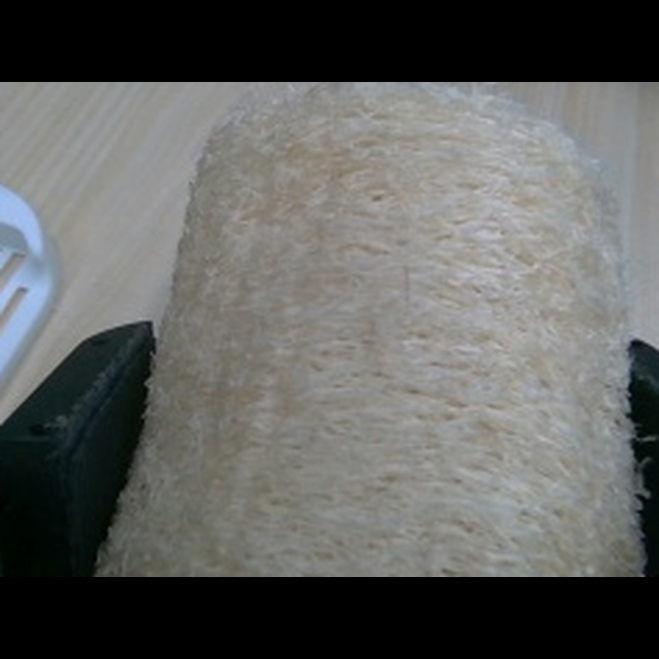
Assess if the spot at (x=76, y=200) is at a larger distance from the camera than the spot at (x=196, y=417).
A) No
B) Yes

B

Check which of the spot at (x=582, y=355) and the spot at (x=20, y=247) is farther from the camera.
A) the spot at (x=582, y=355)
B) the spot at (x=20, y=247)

B

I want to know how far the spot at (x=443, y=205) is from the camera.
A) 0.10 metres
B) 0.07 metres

B

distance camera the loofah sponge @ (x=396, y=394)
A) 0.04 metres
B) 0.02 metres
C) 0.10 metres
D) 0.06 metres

D

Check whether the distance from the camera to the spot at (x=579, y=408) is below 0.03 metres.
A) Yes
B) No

B

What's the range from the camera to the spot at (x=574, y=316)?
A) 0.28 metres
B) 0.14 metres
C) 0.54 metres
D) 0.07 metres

D

